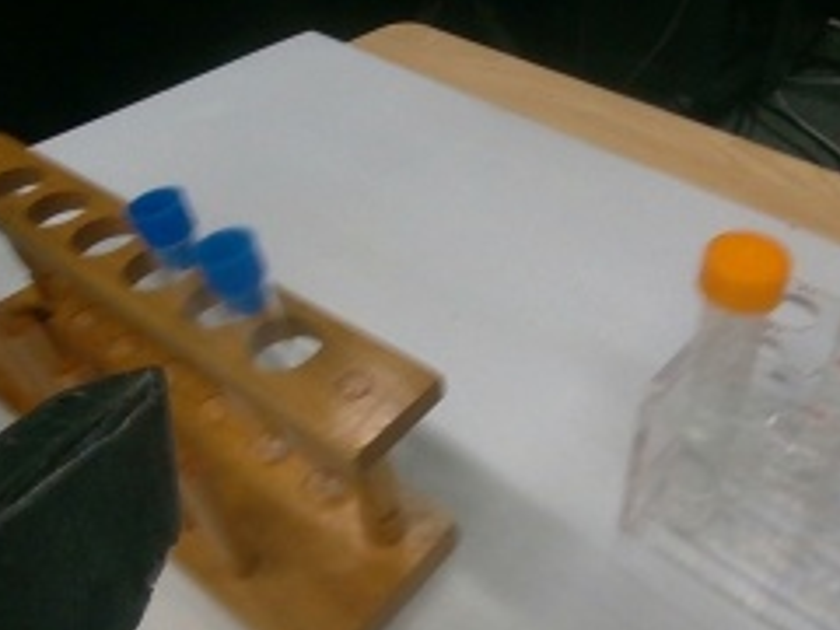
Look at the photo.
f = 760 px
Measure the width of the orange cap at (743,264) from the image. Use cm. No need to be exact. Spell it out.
Two centimetres.

